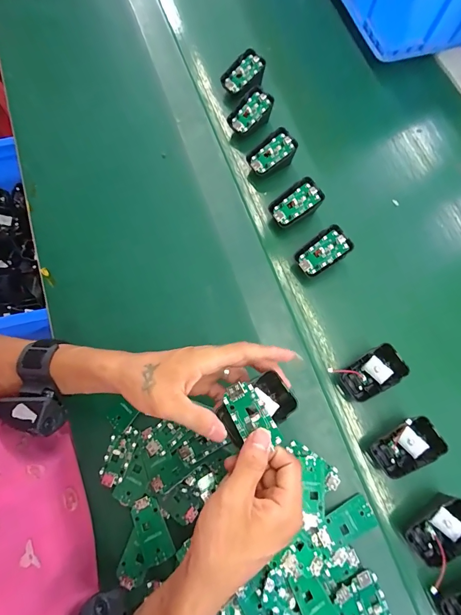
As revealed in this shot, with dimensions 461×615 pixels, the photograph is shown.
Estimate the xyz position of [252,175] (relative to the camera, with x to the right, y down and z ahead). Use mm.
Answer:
(33, -201, 503)

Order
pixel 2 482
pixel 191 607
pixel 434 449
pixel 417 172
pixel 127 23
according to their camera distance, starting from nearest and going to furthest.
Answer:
pixel 191 607 < pixel 2 482 < pixel 434 449 < pixel 417 172 < pixel 127 23

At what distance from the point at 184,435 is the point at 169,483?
0.050m

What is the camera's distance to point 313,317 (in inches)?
16.81

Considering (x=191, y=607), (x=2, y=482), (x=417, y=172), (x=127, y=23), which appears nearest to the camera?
(x=191, y=607)

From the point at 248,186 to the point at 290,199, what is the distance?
74 millimetres

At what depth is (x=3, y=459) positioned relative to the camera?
11.09 inches

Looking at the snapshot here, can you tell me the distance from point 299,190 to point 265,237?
7.8cm

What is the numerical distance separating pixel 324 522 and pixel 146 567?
19.1cm

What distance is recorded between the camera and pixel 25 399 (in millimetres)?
315

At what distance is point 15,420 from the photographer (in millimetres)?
306

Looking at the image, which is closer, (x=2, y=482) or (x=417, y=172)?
(x=2, y=482)

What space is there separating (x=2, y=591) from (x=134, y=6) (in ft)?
2.772

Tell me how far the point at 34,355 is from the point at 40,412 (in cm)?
5.7

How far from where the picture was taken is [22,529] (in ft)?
0.872

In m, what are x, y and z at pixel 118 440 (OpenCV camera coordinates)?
(-0.129, 0.154, 0.384)

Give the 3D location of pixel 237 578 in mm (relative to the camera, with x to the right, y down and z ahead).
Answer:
(5, 195, 238)

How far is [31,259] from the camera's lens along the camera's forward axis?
0.671 meters

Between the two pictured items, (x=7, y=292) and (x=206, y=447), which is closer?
(x=206, y=447)

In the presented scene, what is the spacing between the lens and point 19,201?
29.47 inches

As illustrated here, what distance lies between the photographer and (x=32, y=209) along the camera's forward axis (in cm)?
49.8

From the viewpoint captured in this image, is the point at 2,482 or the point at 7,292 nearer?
the point at 2,482

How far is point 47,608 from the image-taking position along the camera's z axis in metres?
0.253
